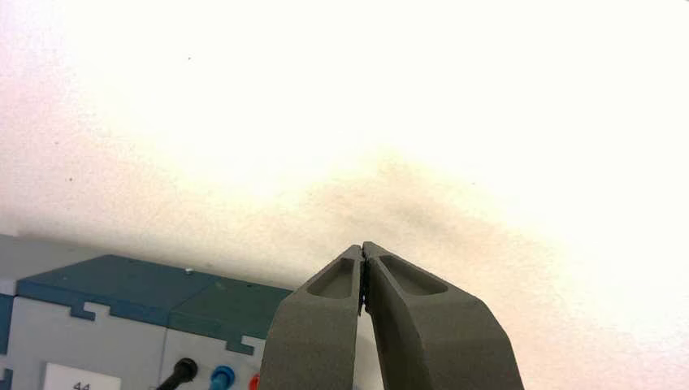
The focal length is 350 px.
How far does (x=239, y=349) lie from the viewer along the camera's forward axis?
19.9 cm

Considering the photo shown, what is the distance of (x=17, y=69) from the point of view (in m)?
0.299

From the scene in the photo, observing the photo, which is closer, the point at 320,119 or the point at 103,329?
the point at 103,329

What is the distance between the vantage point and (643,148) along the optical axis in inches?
10.23

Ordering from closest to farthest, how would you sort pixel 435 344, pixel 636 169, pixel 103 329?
pixel 435 344 → pixel 103 329 → pixel 636 169

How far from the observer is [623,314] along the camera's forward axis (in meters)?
0.264

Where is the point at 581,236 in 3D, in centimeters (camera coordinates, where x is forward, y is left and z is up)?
(26.5, -18.7, -3.1)

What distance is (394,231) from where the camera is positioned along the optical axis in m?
0.277

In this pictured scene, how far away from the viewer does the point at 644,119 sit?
259 mm

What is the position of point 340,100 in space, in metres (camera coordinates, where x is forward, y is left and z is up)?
(0.277, -0.001, 0.078)

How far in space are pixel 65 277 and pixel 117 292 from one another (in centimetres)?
4.4

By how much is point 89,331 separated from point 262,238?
0.416ft

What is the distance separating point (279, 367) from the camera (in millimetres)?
69

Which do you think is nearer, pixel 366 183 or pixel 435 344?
pixel 435 344

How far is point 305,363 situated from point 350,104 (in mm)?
234

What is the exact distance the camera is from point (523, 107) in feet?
0.873

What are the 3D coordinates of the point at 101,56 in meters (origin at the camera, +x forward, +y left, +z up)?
(0.292, 0.203, 0.120)

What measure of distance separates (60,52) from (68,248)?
169mm

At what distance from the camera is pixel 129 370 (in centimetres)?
20.6

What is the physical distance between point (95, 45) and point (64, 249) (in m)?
0.176

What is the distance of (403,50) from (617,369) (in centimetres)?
29.9

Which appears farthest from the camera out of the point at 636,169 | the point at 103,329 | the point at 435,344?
the point at 636,169

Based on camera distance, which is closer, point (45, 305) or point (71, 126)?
point (45, 305)
